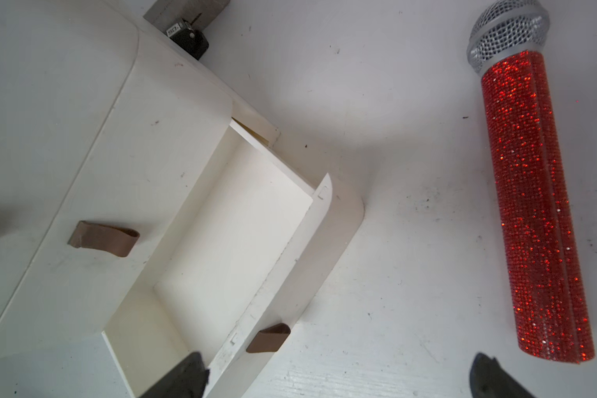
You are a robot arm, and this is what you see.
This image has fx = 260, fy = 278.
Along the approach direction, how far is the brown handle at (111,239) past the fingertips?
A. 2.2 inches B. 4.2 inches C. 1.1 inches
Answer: B.
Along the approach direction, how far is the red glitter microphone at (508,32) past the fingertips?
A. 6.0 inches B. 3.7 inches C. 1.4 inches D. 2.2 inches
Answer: A.
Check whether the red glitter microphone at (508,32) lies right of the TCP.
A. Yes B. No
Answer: A.
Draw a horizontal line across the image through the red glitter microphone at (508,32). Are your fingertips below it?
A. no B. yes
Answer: B.
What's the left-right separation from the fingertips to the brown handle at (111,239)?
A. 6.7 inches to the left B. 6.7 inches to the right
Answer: A.
